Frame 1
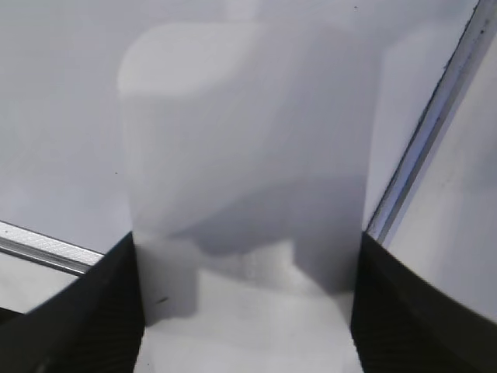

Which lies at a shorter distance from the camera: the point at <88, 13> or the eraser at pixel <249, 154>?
eraser at pixel <249, 154>
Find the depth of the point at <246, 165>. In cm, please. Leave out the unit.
11
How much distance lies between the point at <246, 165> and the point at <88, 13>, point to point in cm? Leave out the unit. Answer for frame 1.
17
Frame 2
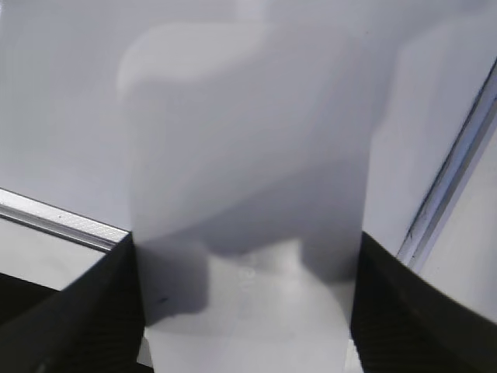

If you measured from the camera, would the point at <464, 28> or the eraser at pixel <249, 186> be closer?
eraser at pixel <249, 186>
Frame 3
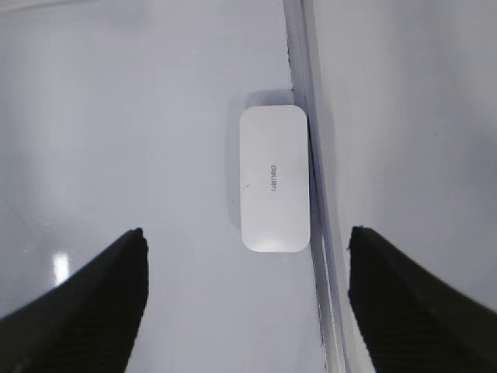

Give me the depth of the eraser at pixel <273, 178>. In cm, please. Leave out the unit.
35
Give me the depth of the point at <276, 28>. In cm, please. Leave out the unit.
37
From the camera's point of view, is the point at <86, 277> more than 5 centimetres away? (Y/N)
Y.
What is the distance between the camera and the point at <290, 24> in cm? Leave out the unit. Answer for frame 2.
23
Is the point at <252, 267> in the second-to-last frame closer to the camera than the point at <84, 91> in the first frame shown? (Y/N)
Y.
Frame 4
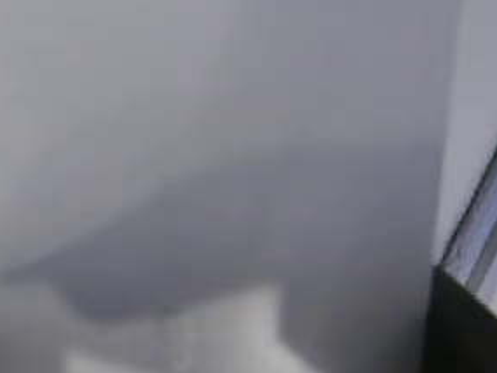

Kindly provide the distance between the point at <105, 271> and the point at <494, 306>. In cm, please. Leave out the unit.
20
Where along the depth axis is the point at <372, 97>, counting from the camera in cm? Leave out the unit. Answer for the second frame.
24
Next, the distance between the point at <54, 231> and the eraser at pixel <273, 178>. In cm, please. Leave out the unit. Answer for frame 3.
23
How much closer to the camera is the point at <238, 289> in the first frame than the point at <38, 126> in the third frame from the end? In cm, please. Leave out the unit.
12
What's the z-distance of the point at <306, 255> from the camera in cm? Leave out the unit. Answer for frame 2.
11
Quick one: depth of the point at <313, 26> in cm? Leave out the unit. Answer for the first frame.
23
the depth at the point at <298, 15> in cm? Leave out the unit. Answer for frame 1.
23
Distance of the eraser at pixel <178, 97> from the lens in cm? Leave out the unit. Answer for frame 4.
11
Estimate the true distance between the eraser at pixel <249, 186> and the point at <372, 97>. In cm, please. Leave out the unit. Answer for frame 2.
17
